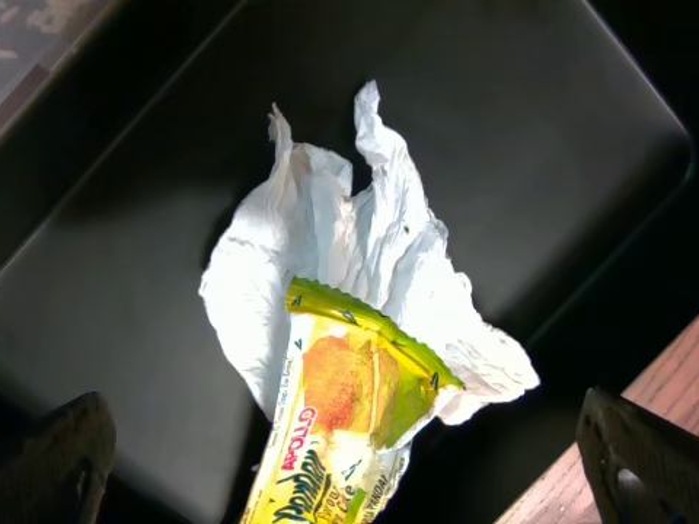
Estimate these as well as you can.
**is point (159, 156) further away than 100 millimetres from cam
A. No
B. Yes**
B

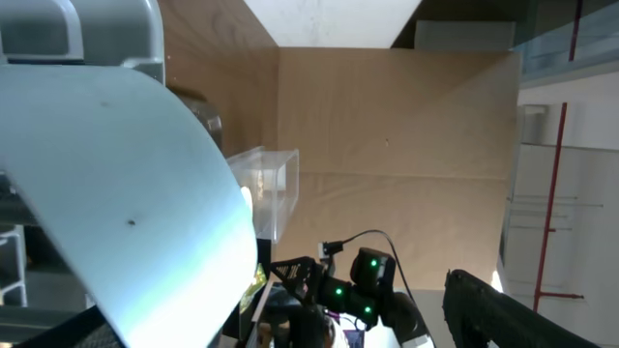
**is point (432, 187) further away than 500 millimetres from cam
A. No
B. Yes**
B

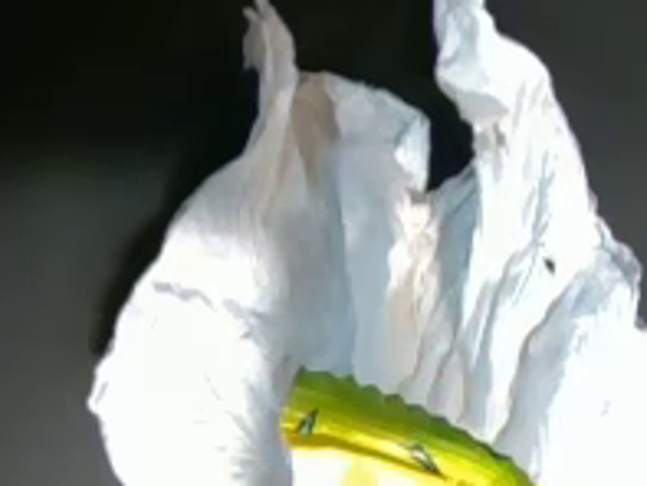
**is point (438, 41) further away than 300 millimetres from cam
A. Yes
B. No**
B

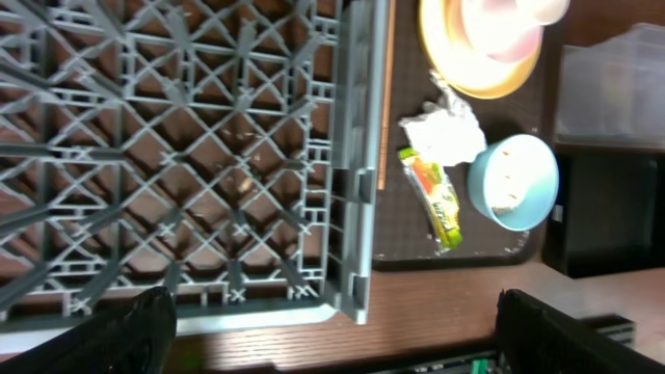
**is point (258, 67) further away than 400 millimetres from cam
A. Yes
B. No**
B

